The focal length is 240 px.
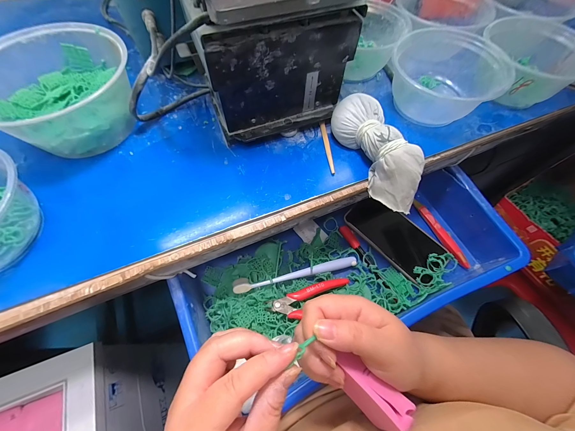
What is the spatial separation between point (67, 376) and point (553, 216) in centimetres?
88.3

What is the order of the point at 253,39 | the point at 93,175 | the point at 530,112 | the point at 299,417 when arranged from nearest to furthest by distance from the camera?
the point at 253,39
the point at 299,417
the point at 93,175
the point at 530,112

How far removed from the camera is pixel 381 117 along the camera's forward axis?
28.6 cm

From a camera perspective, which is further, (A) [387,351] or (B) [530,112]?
(B) [530,112]

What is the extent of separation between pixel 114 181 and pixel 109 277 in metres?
0.113

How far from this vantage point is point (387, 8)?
0.352m

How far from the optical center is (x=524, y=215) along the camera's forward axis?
0.481 metres

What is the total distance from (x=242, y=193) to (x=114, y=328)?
2.891 feet

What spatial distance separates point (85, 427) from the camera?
298mm

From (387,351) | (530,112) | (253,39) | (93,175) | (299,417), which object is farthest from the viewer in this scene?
(530,112)

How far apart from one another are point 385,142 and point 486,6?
0.306 meters

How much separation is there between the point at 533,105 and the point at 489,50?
108 mm

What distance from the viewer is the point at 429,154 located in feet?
1.009

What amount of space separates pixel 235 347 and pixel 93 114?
308 mm

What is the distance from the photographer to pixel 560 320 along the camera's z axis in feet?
1.598

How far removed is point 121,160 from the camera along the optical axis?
0.959 ft

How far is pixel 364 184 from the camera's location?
284 mm

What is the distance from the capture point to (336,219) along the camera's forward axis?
394 mm

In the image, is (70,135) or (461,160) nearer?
(70,135)

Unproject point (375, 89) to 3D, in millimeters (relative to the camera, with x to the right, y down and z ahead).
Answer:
(130, -188, 359)

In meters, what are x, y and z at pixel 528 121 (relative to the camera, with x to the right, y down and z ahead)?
(0.332, -0.129, 0.332)

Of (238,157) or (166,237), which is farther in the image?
(238,157)

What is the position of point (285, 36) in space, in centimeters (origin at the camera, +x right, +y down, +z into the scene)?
(-0.2, -16.3, 22.1)
